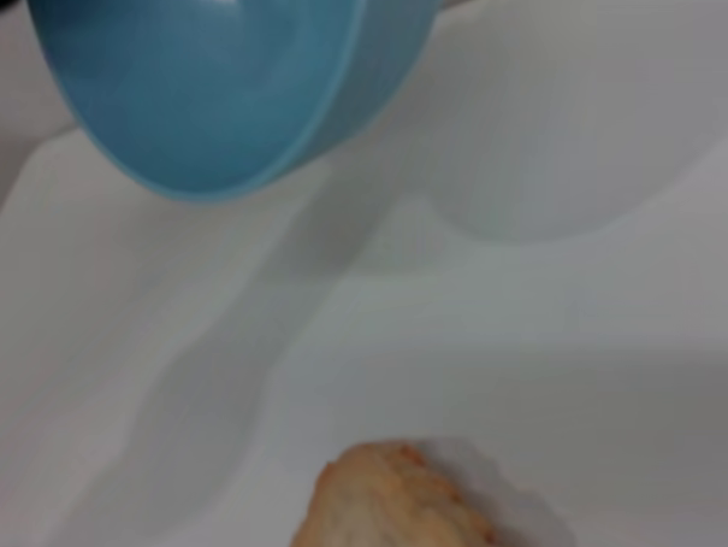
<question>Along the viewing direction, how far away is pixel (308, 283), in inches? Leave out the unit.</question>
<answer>15.0</answer>
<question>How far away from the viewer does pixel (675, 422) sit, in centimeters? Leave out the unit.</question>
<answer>24.2</answer>
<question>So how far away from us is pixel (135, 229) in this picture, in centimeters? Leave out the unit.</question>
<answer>52.0</answer>
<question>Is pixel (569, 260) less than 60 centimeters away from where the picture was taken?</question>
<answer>yes</answer>
